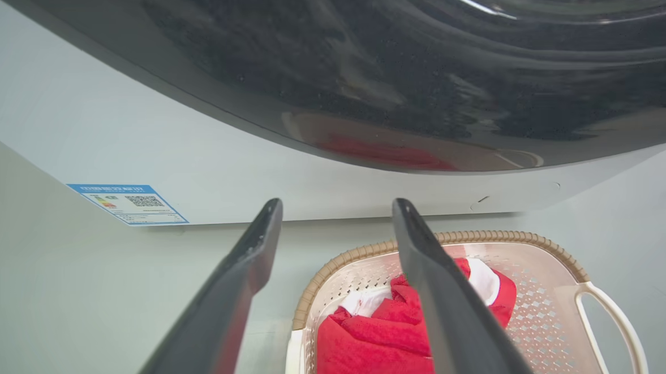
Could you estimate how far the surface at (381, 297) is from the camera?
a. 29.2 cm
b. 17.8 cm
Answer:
a. 29.2 cm
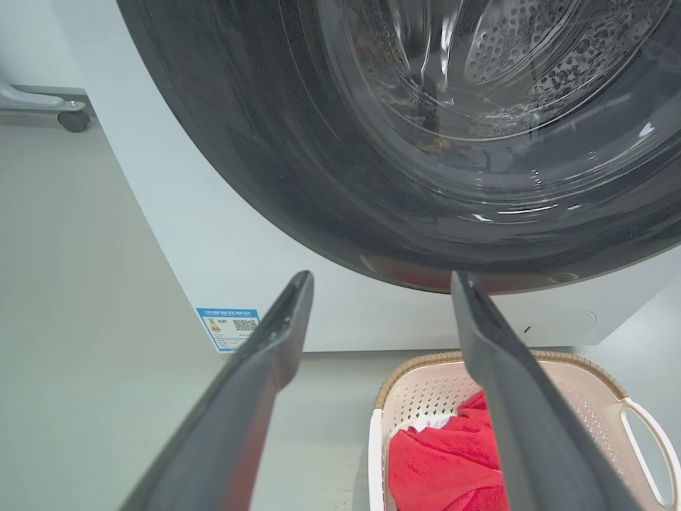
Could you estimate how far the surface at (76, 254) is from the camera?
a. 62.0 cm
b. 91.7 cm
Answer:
a. 62.0 cm
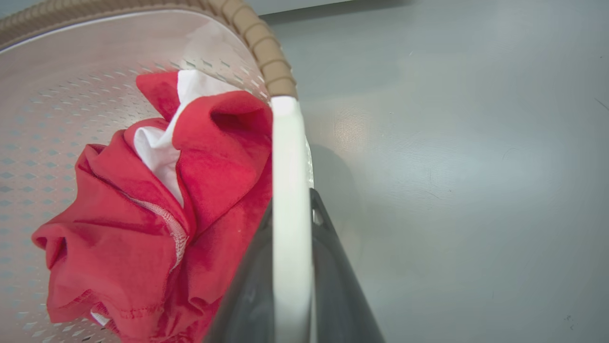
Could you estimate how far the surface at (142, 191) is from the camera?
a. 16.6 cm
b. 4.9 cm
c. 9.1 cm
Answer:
a. 16.6 cm
